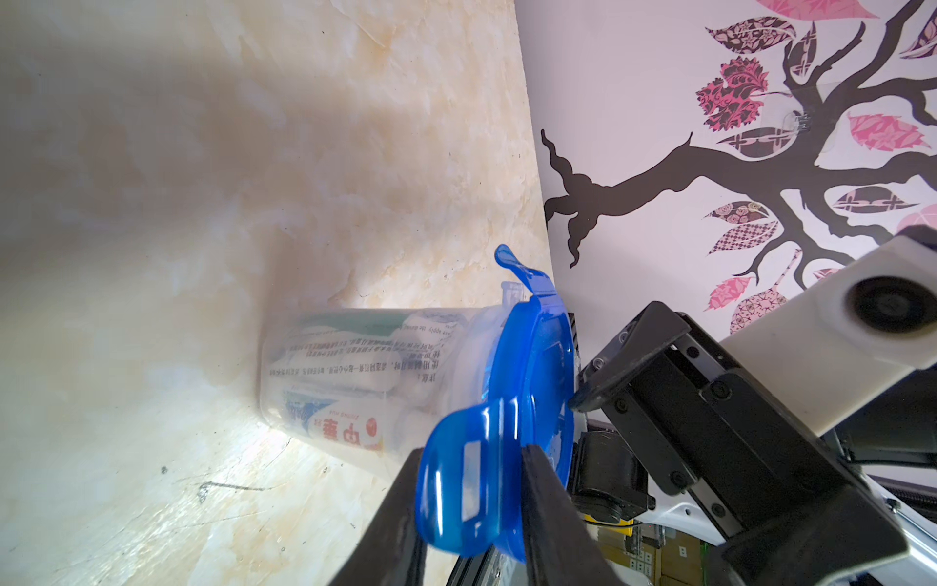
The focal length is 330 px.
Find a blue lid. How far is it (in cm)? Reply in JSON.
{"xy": [522, 416], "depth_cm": 9.3}
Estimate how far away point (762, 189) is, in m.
0.498
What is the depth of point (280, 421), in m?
0.164
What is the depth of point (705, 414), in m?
0.165
